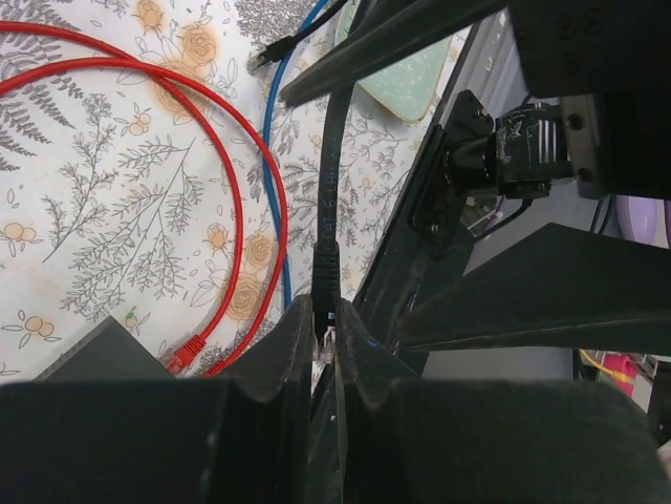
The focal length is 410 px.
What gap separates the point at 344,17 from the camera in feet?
1.250

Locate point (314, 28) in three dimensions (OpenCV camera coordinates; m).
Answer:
(-0.012, -0.203, 0.365)

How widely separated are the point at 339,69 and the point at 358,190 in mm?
328

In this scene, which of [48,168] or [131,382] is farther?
[48,168]

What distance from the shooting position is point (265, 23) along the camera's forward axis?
35.7 centimetres

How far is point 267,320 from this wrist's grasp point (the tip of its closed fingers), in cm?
22.2

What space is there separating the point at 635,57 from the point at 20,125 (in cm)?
31.8

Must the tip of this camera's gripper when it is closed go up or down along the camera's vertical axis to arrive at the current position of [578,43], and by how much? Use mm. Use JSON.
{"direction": "up", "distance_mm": 78}

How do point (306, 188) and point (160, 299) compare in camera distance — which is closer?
point (160, 299)

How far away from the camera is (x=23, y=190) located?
0.857 ft

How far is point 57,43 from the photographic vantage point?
0.888 ft

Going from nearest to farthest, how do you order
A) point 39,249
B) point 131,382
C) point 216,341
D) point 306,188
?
point 131,382, point 39,249, point 216,341, point 306,188

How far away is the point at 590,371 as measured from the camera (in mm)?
720

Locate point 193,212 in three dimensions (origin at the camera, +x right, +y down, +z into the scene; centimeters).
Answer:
(-10.6, -3.4, 32.4)

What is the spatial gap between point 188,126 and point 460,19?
28.1 centimetres

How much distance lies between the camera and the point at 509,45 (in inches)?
22.34

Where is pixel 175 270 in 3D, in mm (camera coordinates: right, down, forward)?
(-117, 11, 316)

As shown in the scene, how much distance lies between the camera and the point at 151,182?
1.002ft

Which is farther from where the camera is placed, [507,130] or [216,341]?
[507,130]

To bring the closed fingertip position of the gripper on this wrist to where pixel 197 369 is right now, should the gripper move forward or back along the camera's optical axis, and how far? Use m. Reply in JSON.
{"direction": "forward", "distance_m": 0.171}

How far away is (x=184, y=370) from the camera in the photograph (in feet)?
1.044

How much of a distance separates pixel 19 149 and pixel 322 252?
0.789 ft

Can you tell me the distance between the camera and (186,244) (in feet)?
1.052

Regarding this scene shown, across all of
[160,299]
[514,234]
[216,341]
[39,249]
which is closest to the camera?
[39,249]

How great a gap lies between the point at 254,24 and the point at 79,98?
0.519 ft

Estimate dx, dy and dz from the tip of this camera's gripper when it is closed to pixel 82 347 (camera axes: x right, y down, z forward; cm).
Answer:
(-15.6, 4.0, 11.2)

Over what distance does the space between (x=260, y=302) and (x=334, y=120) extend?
9.94 inches
